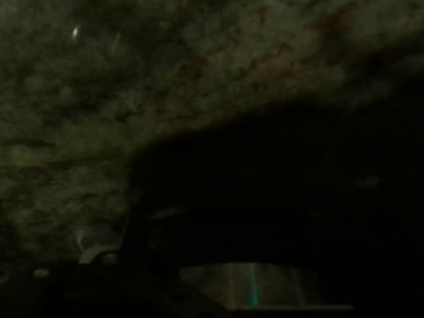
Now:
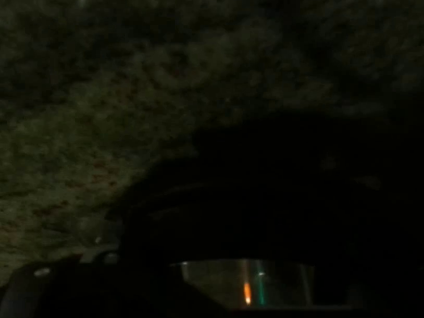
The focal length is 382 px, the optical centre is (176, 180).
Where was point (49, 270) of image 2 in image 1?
on the gripper
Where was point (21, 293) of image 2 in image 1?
on the gripper
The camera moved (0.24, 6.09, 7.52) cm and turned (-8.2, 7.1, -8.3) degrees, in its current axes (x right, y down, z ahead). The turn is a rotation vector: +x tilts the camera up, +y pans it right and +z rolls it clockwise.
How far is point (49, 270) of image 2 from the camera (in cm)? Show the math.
Same point in image 1: it moves with the camera, so can't triangulate
Depth by eye ≈ 10.8 cm
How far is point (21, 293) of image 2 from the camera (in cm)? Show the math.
Same point in image 1: it moves with the camera, so can't triangulate
Depth by eye ≈ 9.8 cm
